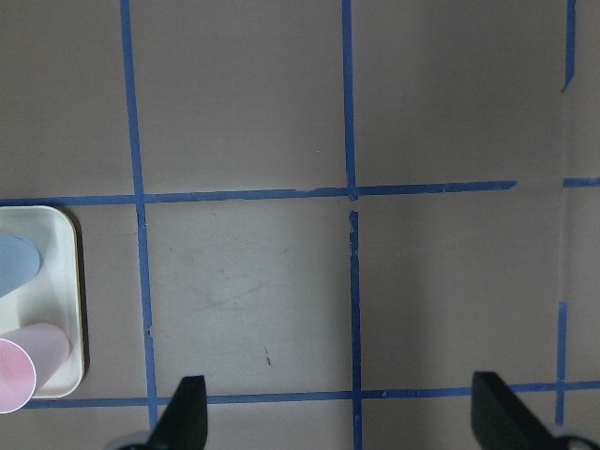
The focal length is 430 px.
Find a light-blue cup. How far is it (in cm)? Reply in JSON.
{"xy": [20, 255], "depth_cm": 45.9}
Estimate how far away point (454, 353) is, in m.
0.51
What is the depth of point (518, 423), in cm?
11.3
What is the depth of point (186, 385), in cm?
14.0
